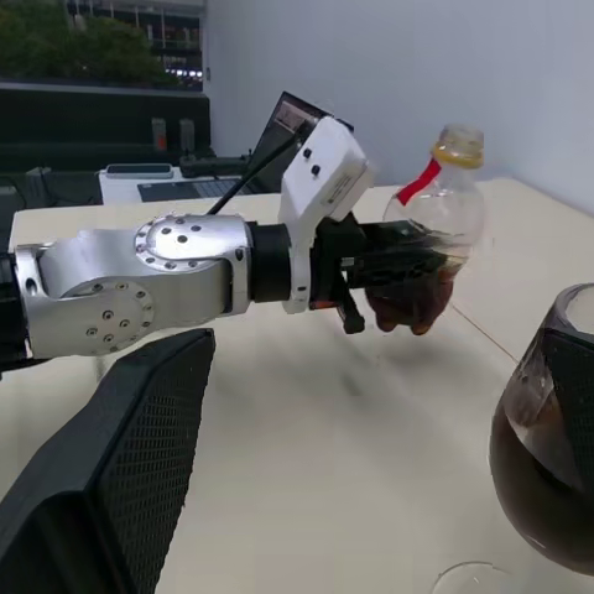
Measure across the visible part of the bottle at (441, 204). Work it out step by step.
Real size ~ 15.6 cm
Edge pixels: (381, 328), (478, 130)
Size in pixels = sqrt((478 - 381)**2 + (328 - 130)**2) = 220 px
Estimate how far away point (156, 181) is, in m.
1.011
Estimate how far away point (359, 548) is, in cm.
26.0
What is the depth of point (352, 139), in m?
0.260
